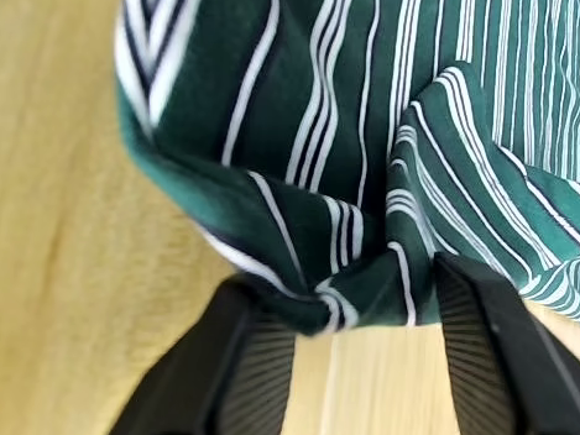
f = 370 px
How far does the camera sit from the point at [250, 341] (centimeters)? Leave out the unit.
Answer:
6.5
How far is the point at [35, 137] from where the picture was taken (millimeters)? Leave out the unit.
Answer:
92
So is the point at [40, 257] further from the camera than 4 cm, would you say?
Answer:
Yes.
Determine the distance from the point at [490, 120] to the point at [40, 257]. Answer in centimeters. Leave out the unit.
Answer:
19.1
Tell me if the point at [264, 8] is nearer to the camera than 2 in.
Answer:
No.
